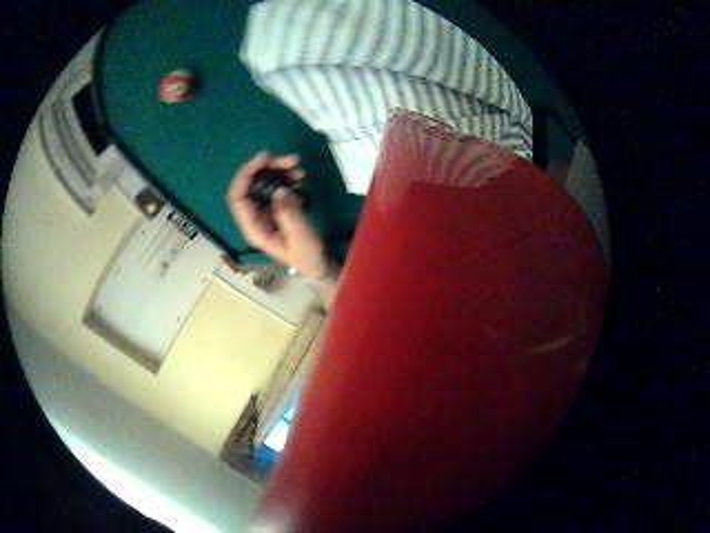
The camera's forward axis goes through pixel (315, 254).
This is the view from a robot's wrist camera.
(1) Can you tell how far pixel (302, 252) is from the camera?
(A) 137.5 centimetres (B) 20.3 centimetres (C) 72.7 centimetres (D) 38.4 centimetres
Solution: (B) 20.3 centimetres
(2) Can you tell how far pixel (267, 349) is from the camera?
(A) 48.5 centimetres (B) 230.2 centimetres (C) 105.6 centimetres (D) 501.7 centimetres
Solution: (B) 230.2 centimetres
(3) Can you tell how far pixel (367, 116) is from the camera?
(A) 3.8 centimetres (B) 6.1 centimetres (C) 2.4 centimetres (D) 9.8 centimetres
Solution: (D) 9.8 centimetres
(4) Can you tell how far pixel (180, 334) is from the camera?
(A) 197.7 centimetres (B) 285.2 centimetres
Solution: (A) 197.7 centimetres
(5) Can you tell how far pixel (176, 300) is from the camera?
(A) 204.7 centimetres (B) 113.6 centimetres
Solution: (A) 204.7 centimetres
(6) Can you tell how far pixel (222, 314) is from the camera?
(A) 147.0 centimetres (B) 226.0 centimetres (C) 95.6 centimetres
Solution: (B) 226.0 centimetres
